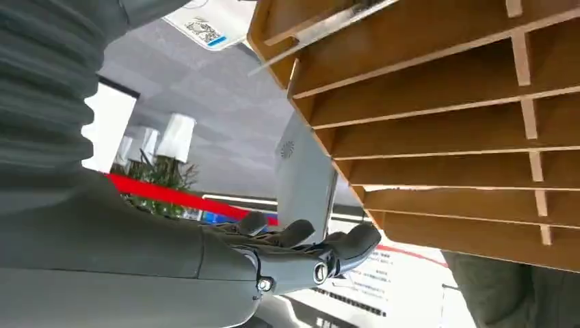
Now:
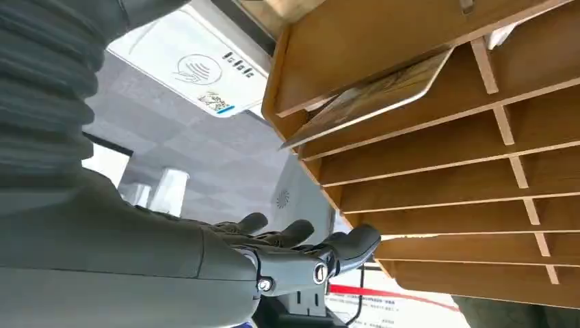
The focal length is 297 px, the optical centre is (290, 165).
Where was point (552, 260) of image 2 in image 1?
[549, 220]
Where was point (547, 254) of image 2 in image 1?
[544, 213]
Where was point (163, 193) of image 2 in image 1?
[171, 138]
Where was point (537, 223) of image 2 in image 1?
[540, 179]
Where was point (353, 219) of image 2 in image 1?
[345, 166]
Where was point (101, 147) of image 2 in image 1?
[108, 89]
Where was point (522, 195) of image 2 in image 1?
[529, 146]
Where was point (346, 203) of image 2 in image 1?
[338, 148]
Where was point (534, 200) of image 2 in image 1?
[541, 153]
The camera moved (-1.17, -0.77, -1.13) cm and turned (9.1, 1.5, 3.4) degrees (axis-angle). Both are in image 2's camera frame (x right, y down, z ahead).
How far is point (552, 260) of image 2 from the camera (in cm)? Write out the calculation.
In image 1: (549, 220)
Lens distortion: small
Corrected for the turn = (549, 220) rotated by (-9.1, -1.5, -3.4) degrees = (549, 253)
Shift in y = 253 - 260 = -7 px, too small to triangulate
Depth ≈ 15.2 cm
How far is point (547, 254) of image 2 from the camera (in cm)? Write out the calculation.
In image 1: (544, 213)
Lens distortion: small
Corrected for the turn = (544, 213) rotated by (-9.1, -1.5, -3.4) degrees = (543, 246)
Shift in y = 246 - 254 = -8 px, too small to triangulate
Depth ≈ 15.3 cm
